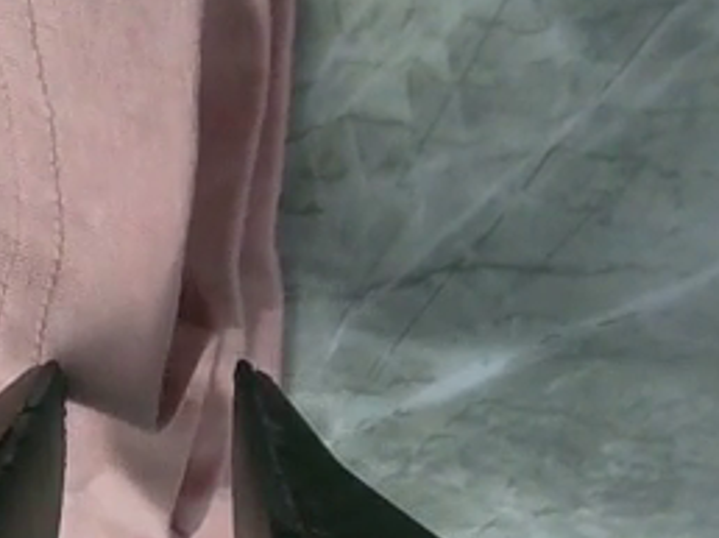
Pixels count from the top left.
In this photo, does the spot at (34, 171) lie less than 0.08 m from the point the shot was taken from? no
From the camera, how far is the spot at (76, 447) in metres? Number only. 0.178
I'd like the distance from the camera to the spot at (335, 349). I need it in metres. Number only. 0.163
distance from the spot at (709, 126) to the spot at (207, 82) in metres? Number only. 0.055
